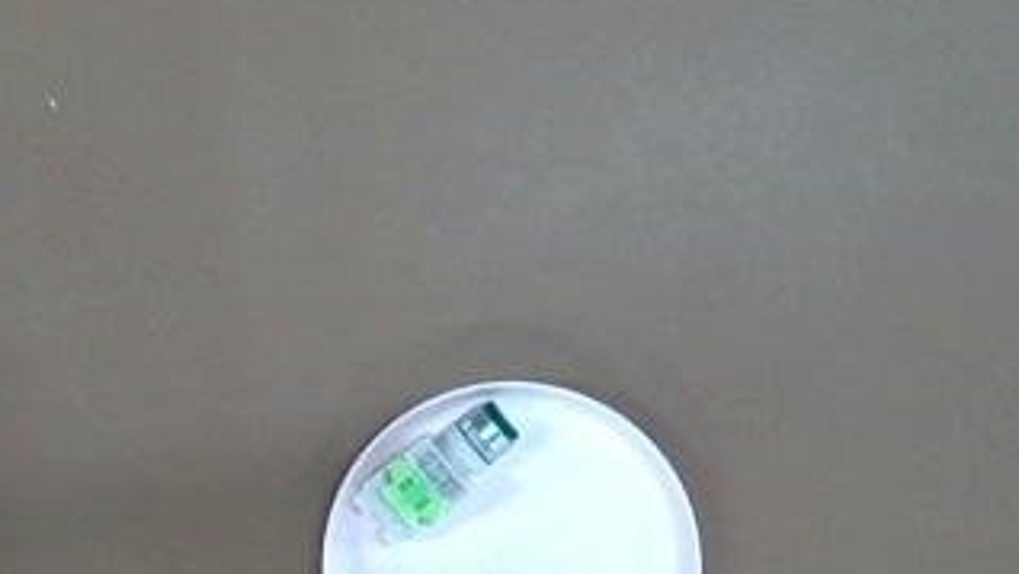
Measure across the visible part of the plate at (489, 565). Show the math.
Real size ≈ 18.4 cm
Endpoints: (325, 565), (700, 565)
Apparent size = 700 − 325 = 375 px
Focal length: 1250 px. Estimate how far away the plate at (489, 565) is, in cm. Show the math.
Distance from the camera = focal length × real size ÷ apparent size = 1250 × 18.4 ÷ 375 = 61.3 cm
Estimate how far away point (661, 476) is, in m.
0.60
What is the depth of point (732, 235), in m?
0.59
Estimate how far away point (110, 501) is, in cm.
63.1
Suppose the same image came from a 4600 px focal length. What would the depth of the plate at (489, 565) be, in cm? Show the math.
Distance from the camera = focal length × real size ÷ apparent size = 4600 × 18.4 ÷ 375 = 225.7 cm
